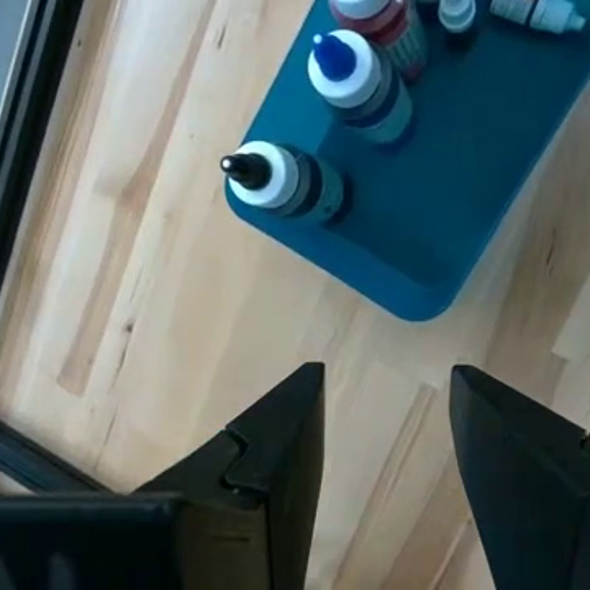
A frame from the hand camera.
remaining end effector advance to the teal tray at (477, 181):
8 inches
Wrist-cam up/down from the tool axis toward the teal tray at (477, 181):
up
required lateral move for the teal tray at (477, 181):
right
